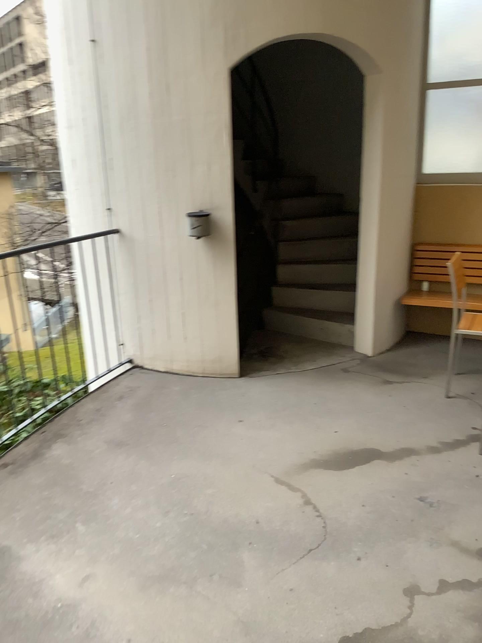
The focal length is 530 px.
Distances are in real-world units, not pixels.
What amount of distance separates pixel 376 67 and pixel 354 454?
2602 millimetres

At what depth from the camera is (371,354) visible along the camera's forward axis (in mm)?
4129

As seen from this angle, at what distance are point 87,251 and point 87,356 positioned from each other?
786 millimetres

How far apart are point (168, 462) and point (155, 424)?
43 centimetres

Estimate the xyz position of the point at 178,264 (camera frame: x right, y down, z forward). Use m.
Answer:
(-0.42, -0.34, 3.59)

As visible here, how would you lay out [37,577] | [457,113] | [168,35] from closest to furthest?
[37,577], [168,35], [457,113]

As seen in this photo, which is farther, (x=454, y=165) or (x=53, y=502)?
(x=454, y=165)

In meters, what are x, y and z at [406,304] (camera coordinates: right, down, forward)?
(1.38, -0.09, 4.41)

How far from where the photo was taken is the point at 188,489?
244cm

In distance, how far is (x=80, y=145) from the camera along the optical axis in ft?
12.1

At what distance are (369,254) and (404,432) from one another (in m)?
1.55

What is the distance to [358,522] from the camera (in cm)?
219

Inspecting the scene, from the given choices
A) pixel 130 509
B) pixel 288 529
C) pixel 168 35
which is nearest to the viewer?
pixel 288 529

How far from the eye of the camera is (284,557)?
200 centimetres

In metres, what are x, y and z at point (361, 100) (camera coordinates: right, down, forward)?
(0.83, -1.47, 3.66)

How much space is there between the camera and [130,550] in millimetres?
2062

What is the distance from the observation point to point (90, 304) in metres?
3.98

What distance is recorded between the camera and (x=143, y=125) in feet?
11.1

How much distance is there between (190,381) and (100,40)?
2.29 m

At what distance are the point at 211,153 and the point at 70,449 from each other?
6.35 feet

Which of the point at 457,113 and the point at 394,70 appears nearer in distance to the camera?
the point at 394,70

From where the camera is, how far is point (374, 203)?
397cm

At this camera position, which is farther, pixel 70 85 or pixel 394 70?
pixel 394 70
